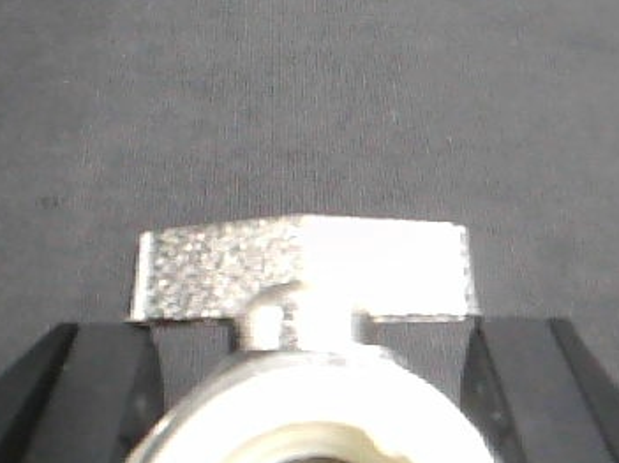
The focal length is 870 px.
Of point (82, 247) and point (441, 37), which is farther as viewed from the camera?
point (441, 37)

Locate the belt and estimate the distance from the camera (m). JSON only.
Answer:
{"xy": [371, 9], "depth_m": 0.609}

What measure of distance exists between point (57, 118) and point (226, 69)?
11.2 centimetres

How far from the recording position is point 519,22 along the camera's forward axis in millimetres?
608

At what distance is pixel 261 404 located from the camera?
0.098m

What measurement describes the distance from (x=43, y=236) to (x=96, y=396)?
387 mm

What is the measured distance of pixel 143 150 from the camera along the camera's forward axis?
514 millimetres

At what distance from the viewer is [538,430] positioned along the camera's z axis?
0.095 meters

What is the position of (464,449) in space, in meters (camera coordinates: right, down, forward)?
(0.016, 0.022, 0.094)

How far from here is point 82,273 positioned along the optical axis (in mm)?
456

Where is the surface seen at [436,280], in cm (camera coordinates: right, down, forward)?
(1.8, 0.7, 12.6)

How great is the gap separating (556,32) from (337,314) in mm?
538

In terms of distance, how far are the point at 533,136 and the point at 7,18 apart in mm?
359

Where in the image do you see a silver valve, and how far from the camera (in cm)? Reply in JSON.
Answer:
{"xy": [309, 451], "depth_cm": 9.9}

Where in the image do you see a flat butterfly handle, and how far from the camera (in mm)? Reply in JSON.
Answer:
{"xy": [304, 270], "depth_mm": 115}

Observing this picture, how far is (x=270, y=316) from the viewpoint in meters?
0.112

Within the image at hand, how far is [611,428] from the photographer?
9.6 cm

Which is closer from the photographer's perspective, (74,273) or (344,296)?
(344,296)

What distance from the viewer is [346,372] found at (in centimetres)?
10.1

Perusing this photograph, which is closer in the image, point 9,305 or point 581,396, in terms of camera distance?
point 581,396
